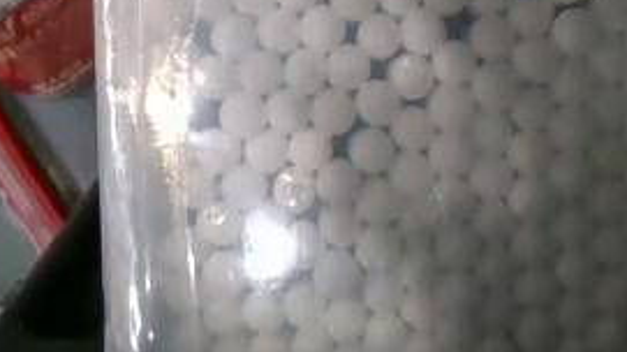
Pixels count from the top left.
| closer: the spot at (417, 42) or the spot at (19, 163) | spot at (417, 42) |
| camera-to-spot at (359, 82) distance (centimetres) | 8.1 |
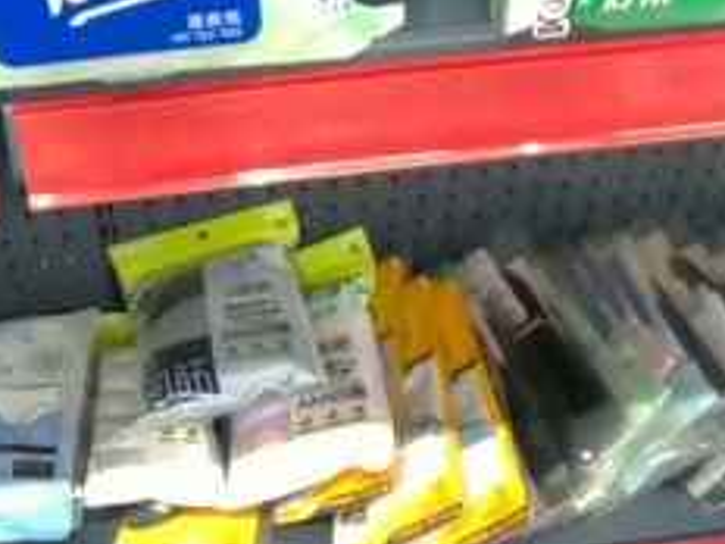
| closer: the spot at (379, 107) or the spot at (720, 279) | spot at (379, 107) |
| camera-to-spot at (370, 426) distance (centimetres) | 69.5 |
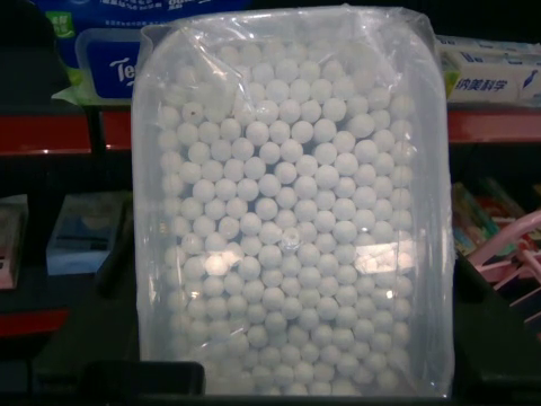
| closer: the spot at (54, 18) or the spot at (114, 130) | spot at (54, 18) |
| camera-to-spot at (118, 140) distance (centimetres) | 38.8 |
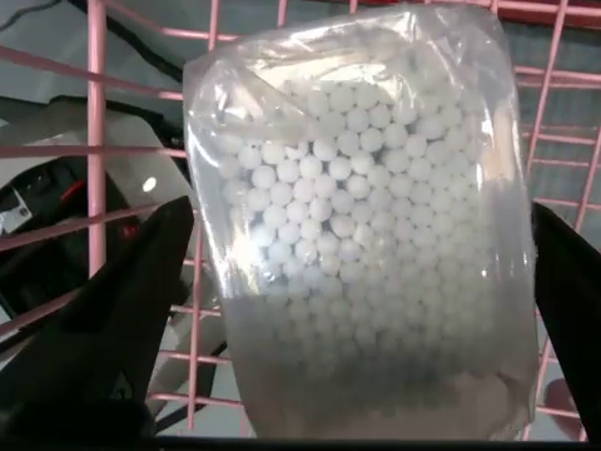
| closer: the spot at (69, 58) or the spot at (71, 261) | spot at (71, 261) |
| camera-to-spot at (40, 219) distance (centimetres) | 70.7 |
